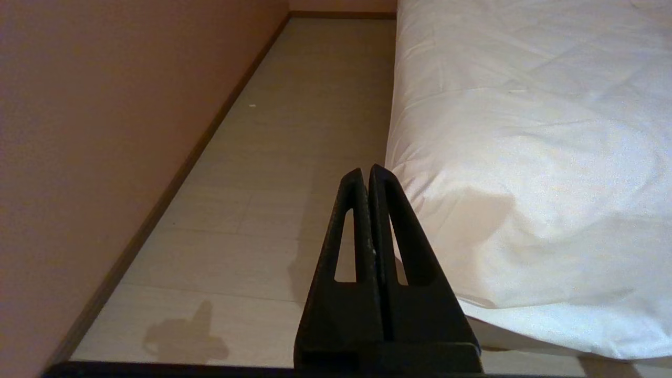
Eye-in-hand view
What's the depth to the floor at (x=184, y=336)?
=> Along the camera's viewing axis, the floor at (x=184, y=336) is 818 millimetres out.
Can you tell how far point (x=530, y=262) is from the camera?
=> Point (x=530, y=262) appears at a camera distance of 436 millimetres.
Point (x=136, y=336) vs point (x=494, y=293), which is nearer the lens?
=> In the depth comparison of point (x=136, y=336) and point (x=494, y=293), the closer one is point (x=494, y=293).
